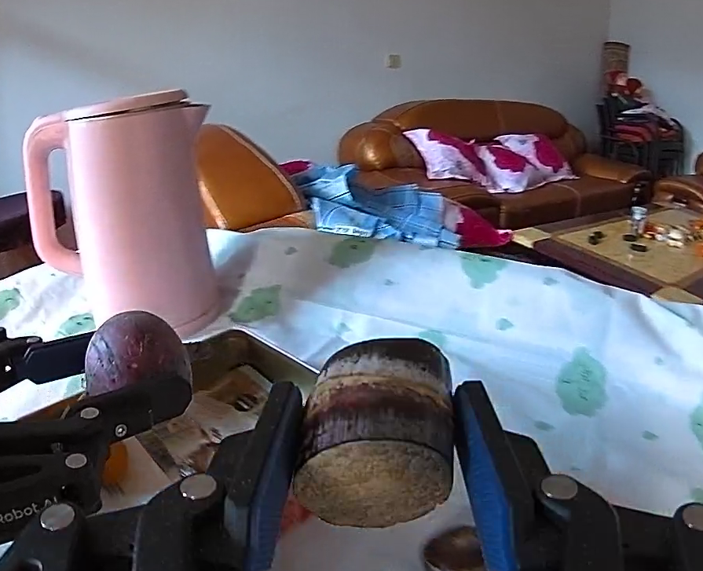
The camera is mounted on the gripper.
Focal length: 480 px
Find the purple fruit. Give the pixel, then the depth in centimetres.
<137, 354>, 17.9cm
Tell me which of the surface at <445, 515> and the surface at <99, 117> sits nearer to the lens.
the surface at <445, 515>
